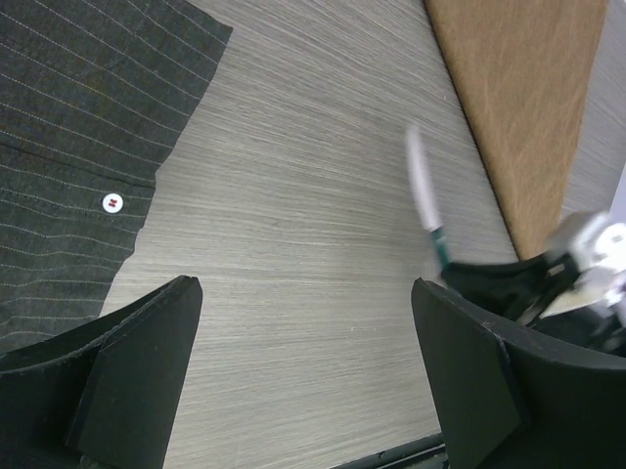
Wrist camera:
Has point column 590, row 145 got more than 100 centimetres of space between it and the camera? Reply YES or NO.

NO

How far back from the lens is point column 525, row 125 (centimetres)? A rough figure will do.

50 centimetres.

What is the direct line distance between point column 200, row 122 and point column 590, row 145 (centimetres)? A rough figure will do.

66 centimetres or so.

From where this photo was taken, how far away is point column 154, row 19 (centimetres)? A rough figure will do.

Looks like 20 centimetres.

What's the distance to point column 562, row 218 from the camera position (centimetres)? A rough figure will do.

64 centimetres from the camera.

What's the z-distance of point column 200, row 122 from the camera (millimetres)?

About 270 millimetres from the camera.

